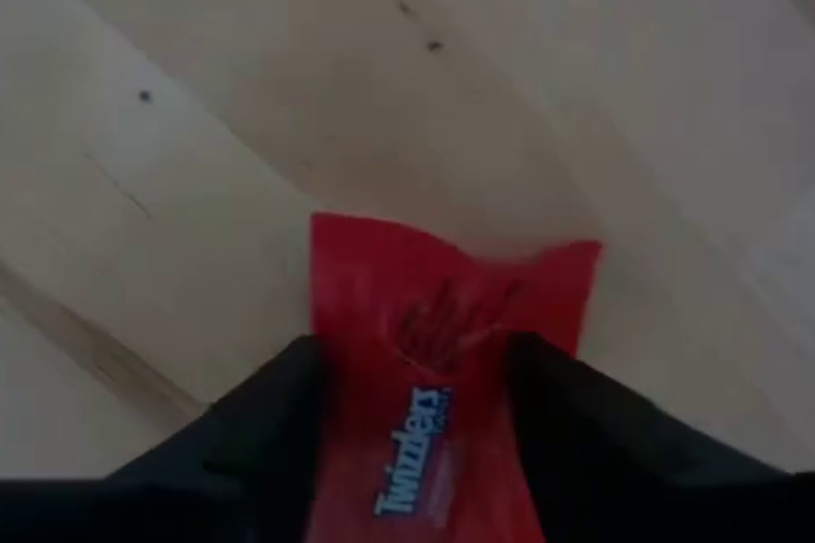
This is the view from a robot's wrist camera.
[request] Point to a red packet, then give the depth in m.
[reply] x=362, y=379, 0.10 meters
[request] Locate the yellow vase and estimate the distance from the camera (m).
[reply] no yellow vase in this image
